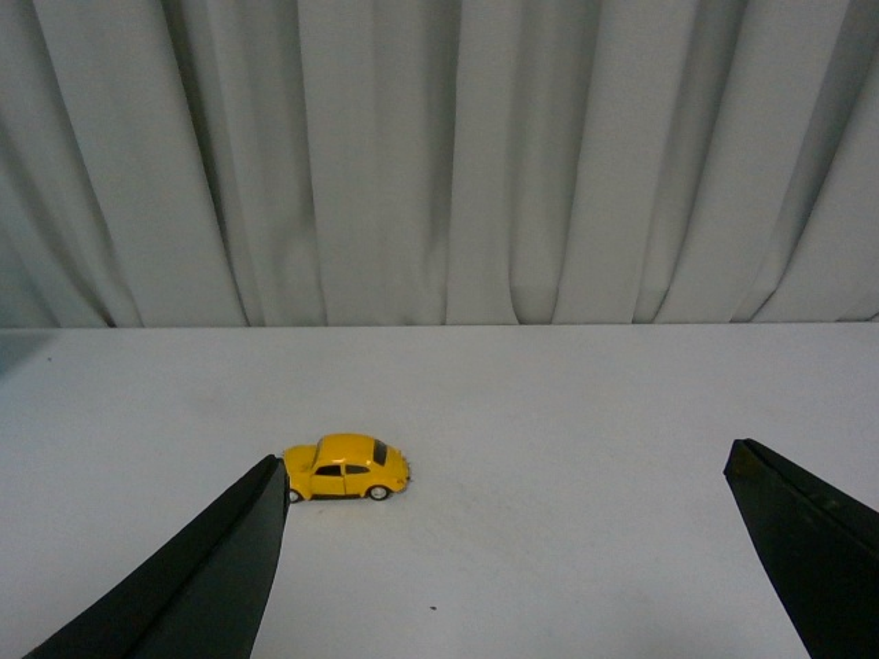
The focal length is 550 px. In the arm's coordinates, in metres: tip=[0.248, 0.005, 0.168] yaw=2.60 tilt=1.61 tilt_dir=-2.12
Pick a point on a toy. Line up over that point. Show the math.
Toy: at (349, 466)
Going straight down, the gripper lands: below the picture
Error right in the picture ≈ -0.077 m
Error up in the picture ≈ 0.228 m
Picture right, in the arm's axes = (cos(yaw), sin(yaw)) = (cos(2.60), sin(2.60)) = (-0.857, 0.516)
Picture up, in the arm's axes = (-sin(yaw), cos(yaw)) = (-0.516, -0.857)
Move = error right × picture right + error up × picture up = -0.077 × (-0.857, 0.516) + 0.228 × (-0.516, -0.857) = (-0.052, -0.235) m
New position = tip + move = (0.248, 0.005) + (-0.052, -0.235) = (0.196, -0.230) m
Length of the move = √((-0.052)² + (-0.235)²) = 0.241 m
Lined up before the move (within 0.02 m)? 0.241 ≥ 0.02, so no
